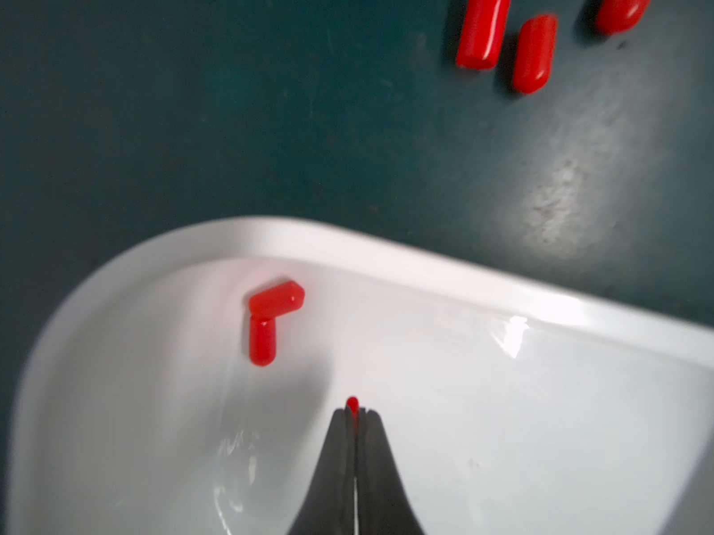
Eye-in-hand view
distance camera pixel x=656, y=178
10.3 cm
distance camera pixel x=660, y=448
12.1 cm
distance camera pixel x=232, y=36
9.8 cm
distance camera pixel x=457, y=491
12.8 cm
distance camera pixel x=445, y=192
10.6 cm
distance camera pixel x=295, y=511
13.2 cm
